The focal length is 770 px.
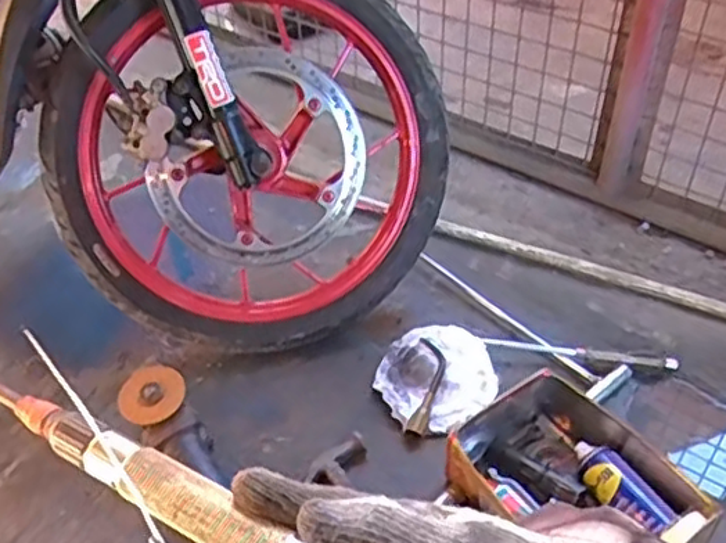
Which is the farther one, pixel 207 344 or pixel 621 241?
pixel 621 241

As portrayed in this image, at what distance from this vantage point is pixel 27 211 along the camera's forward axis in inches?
56.03

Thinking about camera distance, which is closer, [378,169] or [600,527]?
[600,527]

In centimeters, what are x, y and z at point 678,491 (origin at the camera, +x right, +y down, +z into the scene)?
(35.7, 24.9, 87.6)

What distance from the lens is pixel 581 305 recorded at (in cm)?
119.4

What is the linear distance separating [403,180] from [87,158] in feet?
1.463

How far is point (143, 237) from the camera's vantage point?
131.4 centimetres

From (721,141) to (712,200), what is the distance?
100 mm

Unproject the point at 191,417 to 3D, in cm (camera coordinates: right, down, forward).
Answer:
(-21.7, 18.5, 97.9)

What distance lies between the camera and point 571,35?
1.274m

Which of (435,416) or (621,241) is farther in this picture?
(621,241)

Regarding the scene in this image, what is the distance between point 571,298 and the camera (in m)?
1.204

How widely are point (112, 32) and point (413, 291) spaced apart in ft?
1.917

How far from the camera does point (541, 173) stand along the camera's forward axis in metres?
1.443

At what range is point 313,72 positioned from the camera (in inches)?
40.72

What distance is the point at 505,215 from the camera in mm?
1386

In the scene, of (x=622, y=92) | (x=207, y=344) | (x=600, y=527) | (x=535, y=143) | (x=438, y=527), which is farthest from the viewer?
(x=535, y=143)

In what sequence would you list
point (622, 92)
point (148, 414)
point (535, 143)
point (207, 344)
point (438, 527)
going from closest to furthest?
point (438, 527) → point (148, 414) → point (207, 344) → point (622, 92) → point (535, 143)

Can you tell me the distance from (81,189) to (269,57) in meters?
0.313

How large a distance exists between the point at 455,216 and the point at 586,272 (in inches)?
10.06

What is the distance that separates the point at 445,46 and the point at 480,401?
2.375 ft

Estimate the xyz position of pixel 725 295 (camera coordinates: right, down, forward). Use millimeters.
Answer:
(562, 38, 1200)

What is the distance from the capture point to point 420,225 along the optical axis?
1.132 meters
